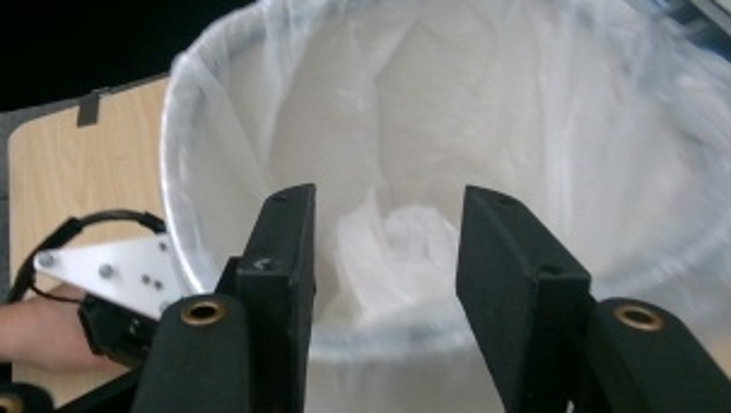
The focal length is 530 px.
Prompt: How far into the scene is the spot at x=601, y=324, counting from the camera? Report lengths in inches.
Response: around 2.7 inches

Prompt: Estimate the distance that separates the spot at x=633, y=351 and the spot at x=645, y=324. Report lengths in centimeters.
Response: around 0.8 centimeters

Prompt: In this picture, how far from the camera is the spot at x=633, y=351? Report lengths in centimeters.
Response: around 6.4 centimeters

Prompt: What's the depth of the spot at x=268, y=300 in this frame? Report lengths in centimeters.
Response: around 7.4 centimeters

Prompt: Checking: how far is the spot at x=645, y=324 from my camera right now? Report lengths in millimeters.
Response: around 70 millimeters

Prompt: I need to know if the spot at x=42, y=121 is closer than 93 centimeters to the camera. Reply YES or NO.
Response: YES

